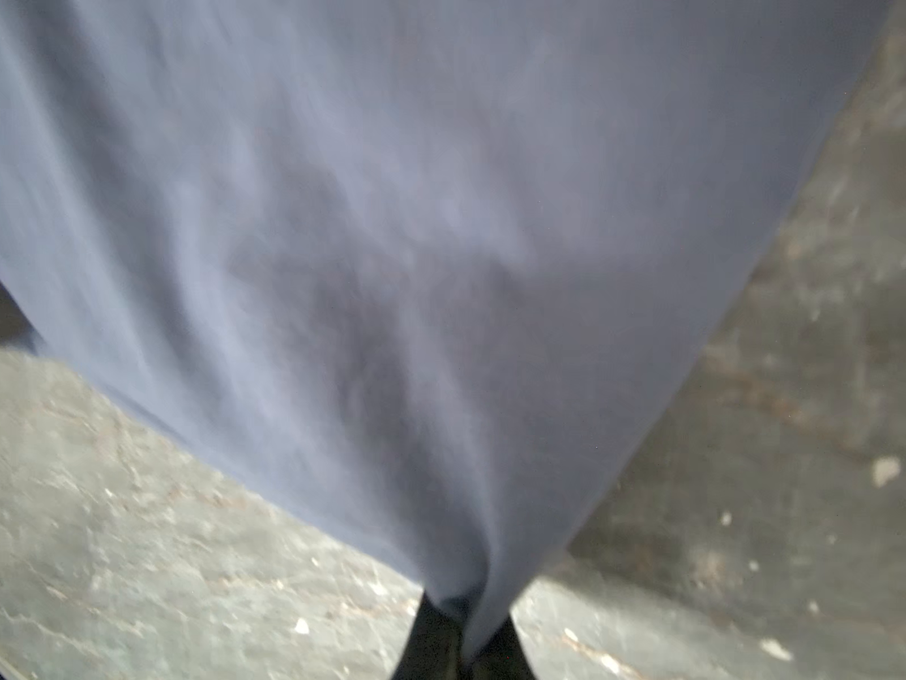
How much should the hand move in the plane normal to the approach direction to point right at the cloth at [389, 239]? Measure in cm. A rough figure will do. left by 2 cm, up by 7 cm
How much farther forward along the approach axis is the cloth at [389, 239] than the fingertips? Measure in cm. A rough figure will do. 3 cm
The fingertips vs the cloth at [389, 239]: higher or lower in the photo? lower
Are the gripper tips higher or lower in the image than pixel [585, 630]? higher
